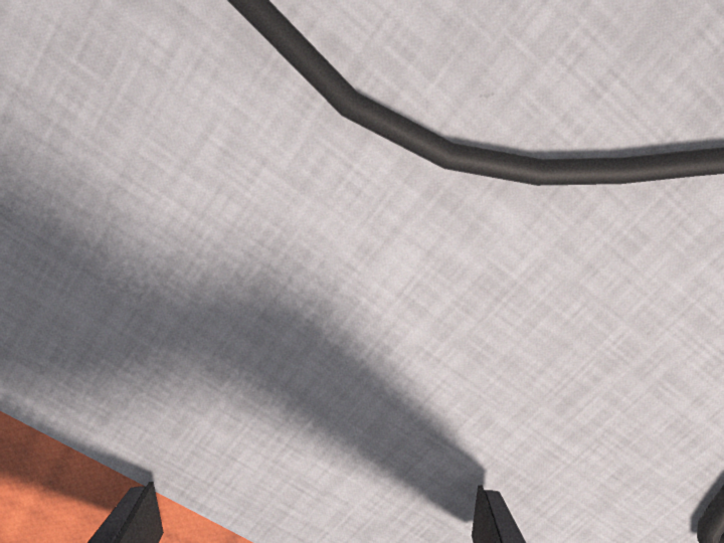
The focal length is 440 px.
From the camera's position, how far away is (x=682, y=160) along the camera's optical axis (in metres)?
0.076

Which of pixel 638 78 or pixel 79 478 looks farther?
pixel 79 478

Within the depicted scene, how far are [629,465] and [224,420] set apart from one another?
9.3 cm

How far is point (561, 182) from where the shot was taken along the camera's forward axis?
78mm

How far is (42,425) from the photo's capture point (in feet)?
0.322

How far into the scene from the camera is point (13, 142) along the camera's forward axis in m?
0.078

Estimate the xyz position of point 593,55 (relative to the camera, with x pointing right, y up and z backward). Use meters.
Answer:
(0.039, 0.036, -0.075)

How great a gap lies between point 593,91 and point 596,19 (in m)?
0.011

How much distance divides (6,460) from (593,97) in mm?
144

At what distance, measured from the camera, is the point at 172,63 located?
7.5 cm

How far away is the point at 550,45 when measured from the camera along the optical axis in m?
0.074

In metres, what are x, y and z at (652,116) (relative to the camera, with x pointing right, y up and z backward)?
(0.051, 0.027, -0.078)

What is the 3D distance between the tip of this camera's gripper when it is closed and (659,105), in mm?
108

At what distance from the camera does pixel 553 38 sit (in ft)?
0.242

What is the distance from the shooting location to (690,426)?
0.100 meters

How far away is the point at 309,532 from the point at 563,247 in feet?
0.292

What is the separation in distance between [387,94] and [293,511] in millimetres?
96

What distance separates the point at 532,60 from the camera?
0.075 m

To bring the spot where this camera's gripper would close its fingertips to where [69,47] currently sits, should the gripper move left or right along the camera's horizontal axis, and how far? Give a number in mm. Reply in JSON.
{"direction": "left", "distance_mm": 38}

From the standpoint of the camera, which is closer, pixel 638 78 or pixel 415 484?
pixel 638 78

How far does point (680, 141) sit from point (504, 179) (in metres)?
0.033

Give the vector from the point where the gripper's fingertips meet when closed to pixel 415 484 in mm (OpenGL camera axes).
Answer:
(23, 5, -1)

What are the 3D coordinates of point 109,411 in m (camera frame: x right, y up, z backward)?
(-0.055, -0.031, -0.097)
